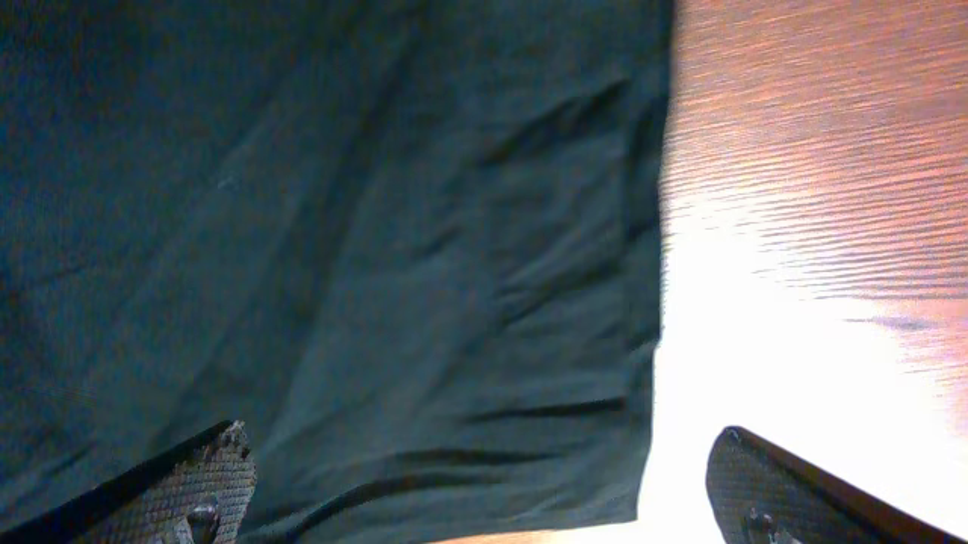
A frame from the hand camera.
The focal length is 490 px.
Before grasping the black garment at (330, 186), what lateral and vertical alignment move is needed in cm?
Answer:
Lining up the fingers on the black garment means moving them 6 centimetres left and 2 centimetres up.
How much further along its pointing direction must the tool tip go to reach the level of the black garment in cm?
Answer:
Looking down the gripper's axis, the fingertips are behind the black garment by 10 centimetres.
